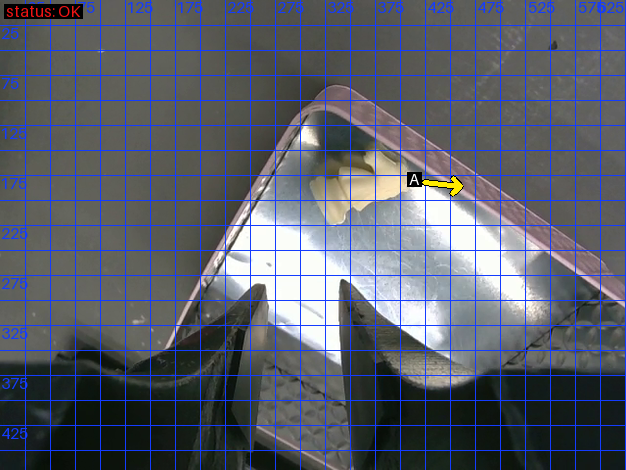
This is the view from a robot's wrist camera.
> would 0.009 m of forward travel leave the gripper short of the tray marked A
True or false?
true
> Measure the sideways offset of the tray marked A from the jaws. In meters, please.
right 0.055 m
